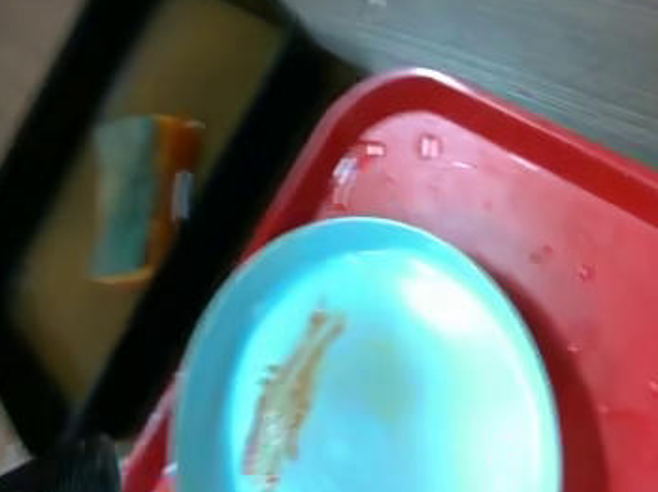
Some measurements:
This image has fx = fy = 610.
[request] Does the plate at (368,459) lie left or right of the jaws?
A) right
B) left
[reply] B
[request] The plate at (368,459): how far in front of the fingers, along the direction the hand points?
A) 9.4 inches
B) 3.3 inches
C) 4.7 inches
D) 6.7 inches
[reply] C
